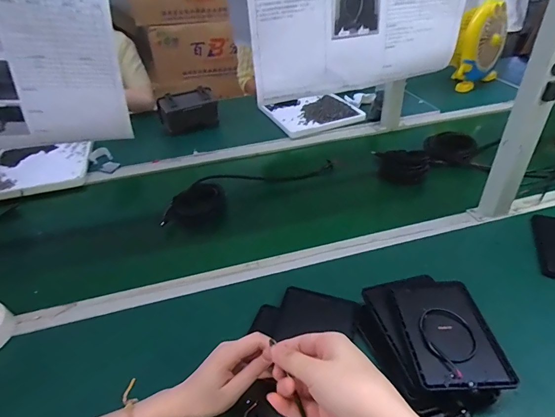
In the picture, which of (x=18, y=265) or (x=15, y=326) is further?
(x=18, y=265)

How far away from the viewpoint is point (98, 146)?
1076 millimetres

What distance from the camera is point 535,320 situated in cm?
64.7

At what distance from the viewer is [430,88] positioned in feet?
4.581

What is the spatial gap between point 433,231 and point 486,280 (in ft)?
0.411

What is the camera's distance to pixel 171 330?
2.026 ft

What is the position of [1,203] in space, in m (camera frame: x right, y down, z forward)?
(-0.697, -0.012, 0.933)

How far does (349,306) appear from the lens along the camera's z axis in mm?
597

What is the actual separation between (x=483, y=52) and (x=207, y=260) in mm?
1243

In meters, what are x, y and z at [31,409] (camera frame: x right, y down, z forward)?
(-0.363, 0.297, 0.546)

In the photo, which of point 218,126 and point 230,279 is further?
point 218,126

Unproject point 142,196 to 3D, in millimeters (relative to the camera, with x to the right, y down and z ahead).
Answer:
(-373, -32, 1022)

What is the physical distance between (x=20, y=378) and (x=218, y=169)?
652 mm

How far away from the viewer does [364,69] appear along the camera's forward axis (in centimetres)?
52.5

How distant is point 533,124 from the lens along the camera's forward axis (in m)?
0.639

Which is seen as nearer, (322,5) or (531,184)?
(322,5)

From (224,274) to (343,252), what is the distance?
0.224m

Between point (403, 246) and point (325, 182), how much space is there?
0.931 feet

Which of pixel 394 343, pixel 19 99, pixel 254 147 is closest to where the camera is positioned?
pixel 19 99

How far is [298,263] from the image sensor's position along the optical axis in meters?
0.679

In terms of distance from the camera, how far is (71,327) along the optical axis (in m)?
0.603

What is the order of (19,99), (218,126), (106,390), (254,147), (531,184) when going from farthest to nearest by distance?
1. (218,126)
2. (254,147)
3. (531,184)
4. (106,390)
5. (19,99)

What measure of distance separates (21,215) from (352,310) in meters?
0.841
